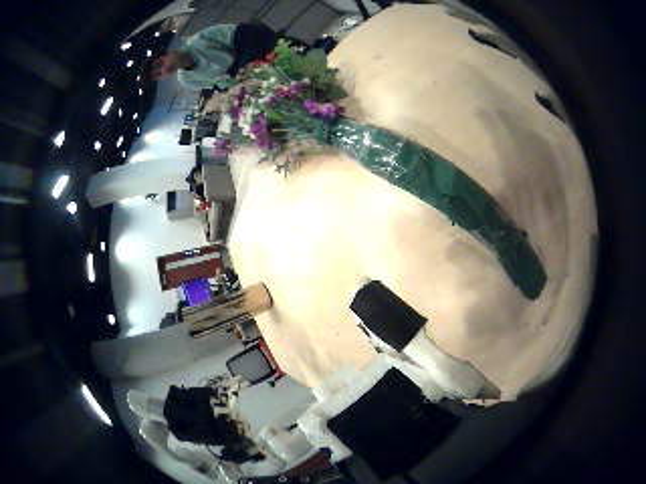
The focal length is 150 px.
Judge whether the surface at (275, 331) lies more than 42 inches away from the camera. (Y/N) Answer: N
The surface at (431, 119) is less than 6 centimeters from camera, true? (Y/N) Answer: N
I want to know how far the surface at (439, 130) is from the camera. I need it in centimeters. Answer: About 11.7 centimeters
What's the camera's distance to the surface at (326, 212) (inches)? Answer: About 10.2 inches
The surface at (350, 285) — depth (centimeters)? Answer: About 24.6 centimeters
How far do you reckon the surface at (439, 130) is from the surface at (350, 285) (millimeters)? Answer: About 252 millimeters
